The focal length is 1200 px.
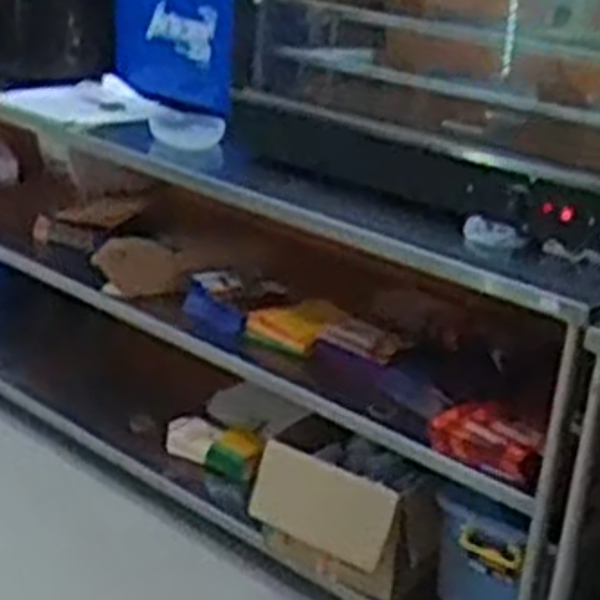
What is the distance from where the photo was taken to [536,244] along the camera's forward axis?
1814 mm

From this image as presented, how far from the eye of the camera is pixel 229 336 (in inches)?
93.12

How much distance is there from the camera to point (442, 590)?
85.54 inches

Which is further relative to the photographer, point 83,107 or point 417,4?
point 83,107

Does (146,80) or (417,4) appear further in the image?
(146,80)

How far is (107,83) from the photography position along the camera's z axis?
2524mm

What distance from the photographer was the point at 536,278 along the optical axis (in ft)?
5.854

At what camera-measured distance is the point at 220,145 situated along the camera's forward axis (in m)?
2.196

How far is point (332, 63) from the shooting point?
7.062ft

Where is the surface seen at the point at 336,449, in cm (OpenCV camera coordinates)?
(6.7, 27.9, 222.4)

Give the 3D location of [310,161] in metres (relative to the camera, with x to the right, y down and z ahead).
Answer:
(0.018, -0.238, 2.086)

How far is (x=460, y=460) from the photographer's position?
2.006m

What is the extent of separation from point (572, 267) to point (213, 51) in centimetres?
85.9

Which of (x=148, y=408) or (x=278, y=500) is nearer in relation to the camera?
(x=278, y=500)

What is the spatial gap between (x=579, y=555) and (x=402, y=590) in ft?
1.512

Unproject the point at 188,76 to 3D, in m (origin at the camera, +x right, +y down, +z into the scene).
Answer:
(-0.221, -0.439, 2.389)

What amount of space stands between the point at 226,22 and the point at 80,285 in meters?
0.700

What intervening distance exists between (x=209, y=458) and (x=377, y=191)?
2.713ft

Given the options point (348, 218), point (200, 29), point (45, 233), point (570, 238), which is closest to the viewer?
point (570, 238)

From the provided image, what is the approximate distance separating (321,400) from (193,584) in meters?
0.775

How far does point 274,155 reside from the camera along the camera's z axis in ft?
7.021

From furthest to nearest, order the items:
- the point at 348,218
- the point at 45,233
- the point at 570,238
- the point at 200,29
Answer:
the point at 45,233 → the point at 200,29 → the point at 348,218 → the point at 570,238

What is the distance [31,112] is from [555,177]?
45.98 inches
